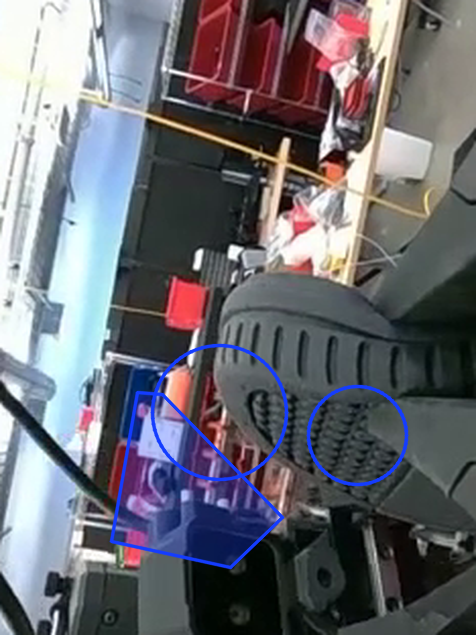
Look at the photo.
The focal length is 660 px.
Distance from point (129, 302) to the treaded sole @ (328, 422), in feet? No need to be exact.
about 17 feet
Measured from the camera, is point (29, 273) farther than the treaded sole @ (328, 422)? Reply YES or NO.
YES
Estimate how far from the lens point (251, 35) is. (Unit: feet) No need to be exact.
about 17 feet
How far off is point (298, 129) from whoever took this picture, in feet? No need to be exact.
about 18 feet
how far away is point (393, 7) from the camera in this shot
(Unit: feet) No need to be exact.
about 8 feet
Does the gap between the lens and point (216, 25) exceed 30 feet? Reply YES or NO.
NO
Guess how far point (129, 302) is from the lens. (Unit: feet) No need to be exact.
about 17 feet
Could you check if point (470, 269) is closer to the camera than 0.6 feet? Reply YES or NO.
YES
